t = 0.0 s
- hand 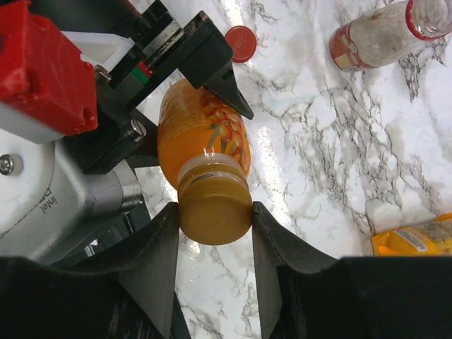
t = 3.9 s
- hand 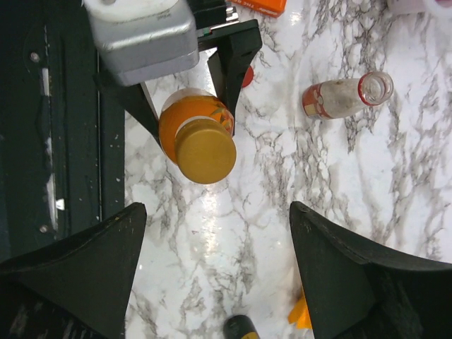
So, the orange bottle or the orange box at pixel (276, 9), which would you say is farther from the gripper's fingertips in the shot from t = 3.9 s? orange box
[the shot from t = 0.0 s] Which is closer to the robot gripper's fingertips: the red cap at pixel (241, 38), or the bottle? bottle
